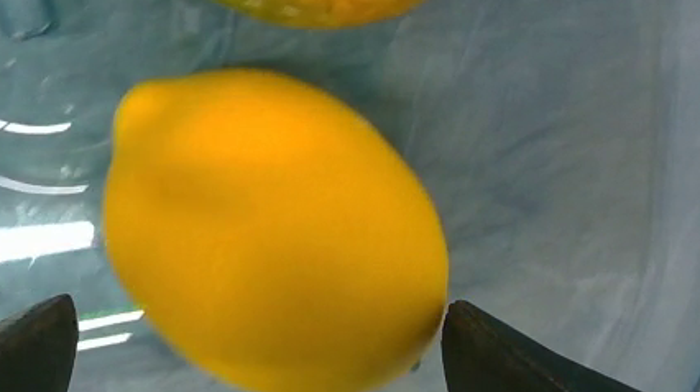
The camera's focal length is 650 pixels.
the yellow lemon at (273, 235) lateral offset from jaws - right: 0.5 centimeters
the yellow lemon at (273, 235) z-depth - 12.9 centimeters
